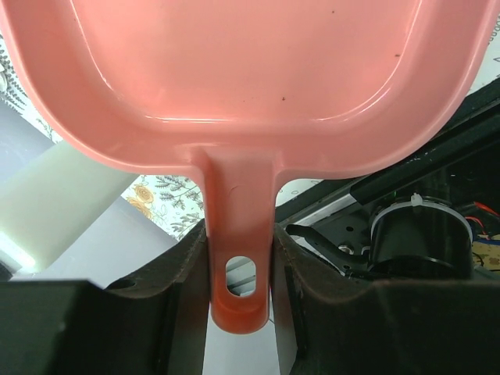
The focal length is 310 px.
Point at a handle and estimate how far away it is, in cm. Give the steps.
Position in the image: (240, 189)
Opposite edges: (209, 242), (271, 243)
Size in pixels = sqrt((271 - 209)^2 + (243 - 242)^2) = 62 px
Actual size ≈ 2.4 cm
Depth = focal length * actual size / size in pixels = 310 * 2.4 / 62 = 12.0 cm
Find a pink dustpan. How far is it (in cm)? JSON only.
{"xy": [244, 98], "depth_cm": 12.0}
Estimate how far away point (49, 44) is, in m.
0.101
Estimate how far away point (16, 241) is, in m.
0.148
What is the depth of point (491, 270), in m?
0.237
